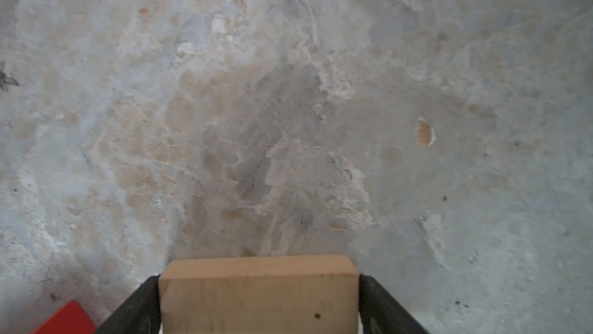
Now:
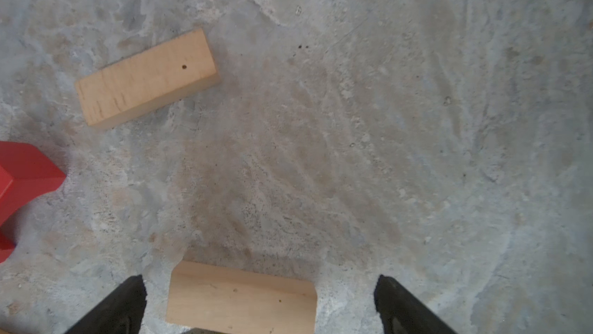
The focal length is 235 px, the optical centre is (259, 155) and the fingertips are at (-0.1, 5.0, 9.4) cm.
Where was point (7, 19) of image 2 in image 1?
[71, 117]
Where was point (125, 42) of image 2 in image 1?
[233, 213]
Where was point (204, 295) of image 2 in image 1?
out of view
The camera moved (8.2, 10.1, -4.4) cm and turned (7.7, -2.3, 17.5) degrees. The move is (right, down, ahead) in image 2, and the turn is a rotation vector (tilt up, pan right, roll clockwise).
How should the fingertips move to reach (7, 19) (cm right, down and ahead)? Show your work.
Same point in image 1: (71, 117)
Lens distortion: small
Without the rotation = (71, 117) rotated by (-7.7, 2.3, -17.5) degrees = (87, 204)
Shift in y = 204 - 19 = 185 px
Pixels from centre = 204 - 155 = 49 px
Depth = (focal length · move down - pixels from centre · move ahead) / shift = (235 · 10.1 - 49 · (-4.4)) / 185 = (2373.5 - (-215.6)) / 185 = 2589.1 / 185 = 14.0 cm
Right of the camera ≈ -14.9 cm
Down from the camera ≈ -7.6 cm
From the fingertips = (right, down, depth) - fingertips = (-14.9, -7.6, 14.0) - (-0.1, 5.0, 9.4) = (-14.8, -12.6, 4.6) cm
Between the fingers? no
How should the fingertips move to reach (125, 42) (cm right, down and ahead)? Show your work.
Same point in image 1: (233, 213)
Lens distortion: small
Without the rotation = (233, 213) rotated by (-7.7, 2.3, -17.5) degrees = (266, 251)
Shift in y = 251 - 42 = 209 px
Pixels from centre = 251 - 155 = 96 px
Depth = (focal length · move down - pixels from centre · move ahead) / shift = (235 · 10.1 - 96 · (-4.4)) / 209 = (2373.5 - (-422.4)) / 209 = 2795.9 / 209 = 13.4 cm
Right of the camera ≈ -7.6 cm
Down from the camera ≈ -6.0 cm
From the fingertips = (right, down, depth) - fingertips = (-7.6, -6.0, 13.4) - (-0.1, 5.0, 9.4) = (-7.5, -11.0, 4.0) cm
Between the fingers? no
